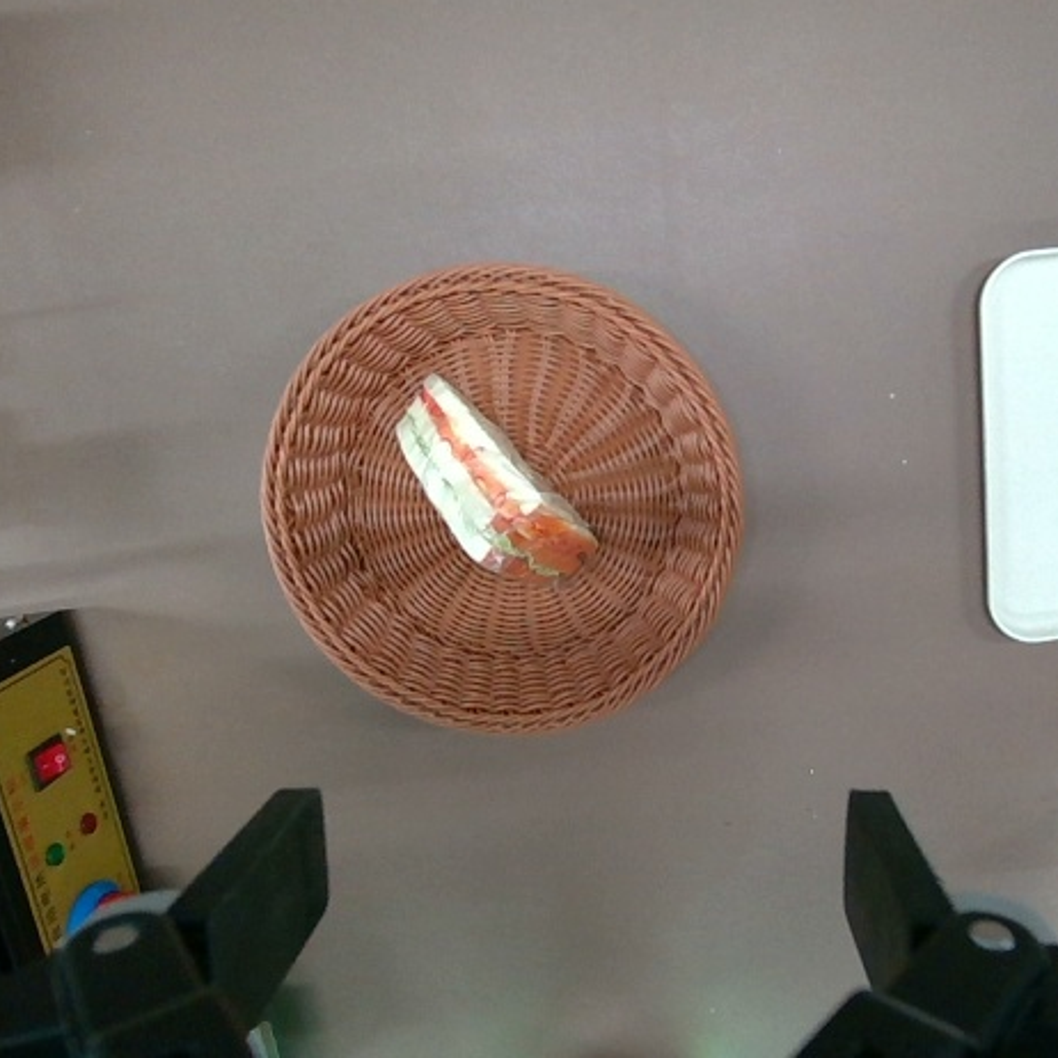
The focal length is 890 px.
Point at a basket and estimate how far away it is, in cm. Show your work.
Location: (356, 580)
Edge pixels: (262, 499), (743, 499)
Span in the image = 743 - 262 = 481 px
True span ≈ 29.3 cm
Depth = focal length * true span / span in the image = 890 * 29.3 / 481 = 54.2 cm
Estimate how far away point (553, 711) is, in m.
0.57
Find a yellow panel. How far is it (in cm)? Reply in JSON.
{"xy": [56, 795], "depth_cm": 56.3}
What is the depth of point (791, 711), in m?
0.64
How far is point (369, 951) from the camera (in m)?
0.67
